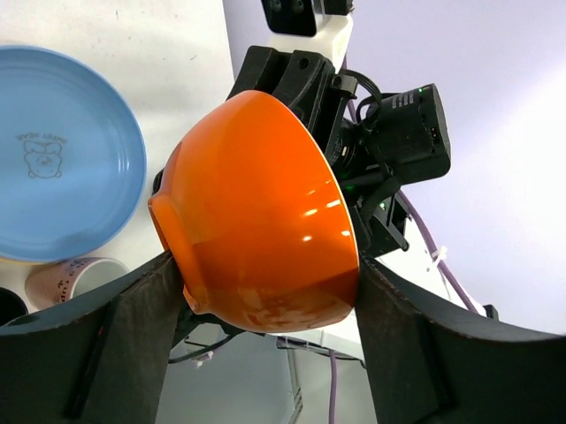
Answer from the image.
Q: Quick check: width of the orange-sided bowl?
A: 2.5 inches.
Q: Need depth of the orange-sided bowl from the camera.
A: 4.5 inches.
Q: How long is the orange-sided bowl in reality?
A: 3.7 inches.
